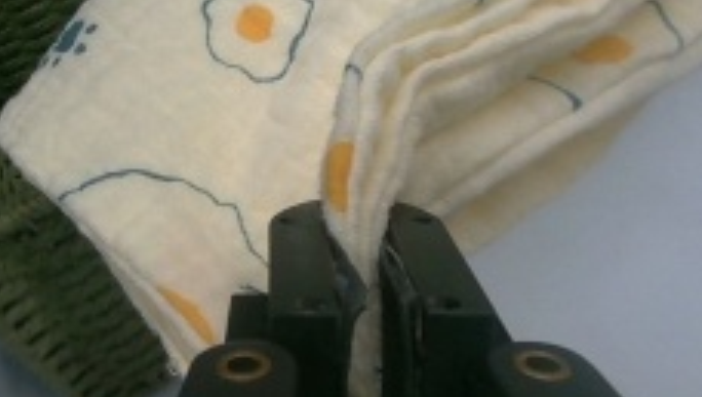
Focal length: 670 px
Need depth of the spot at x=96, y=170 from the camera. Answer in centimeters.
13.4
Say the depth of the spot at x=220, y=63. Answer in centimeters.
14.8
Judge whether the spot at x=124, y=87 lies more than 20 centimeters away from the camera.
No
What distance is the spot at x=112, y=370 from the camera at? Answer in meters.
0.259
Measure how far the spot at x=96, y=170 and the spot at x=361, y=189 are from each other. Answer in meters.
0.064
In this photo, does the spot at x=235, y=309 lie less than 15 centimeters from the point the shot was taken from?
Yes
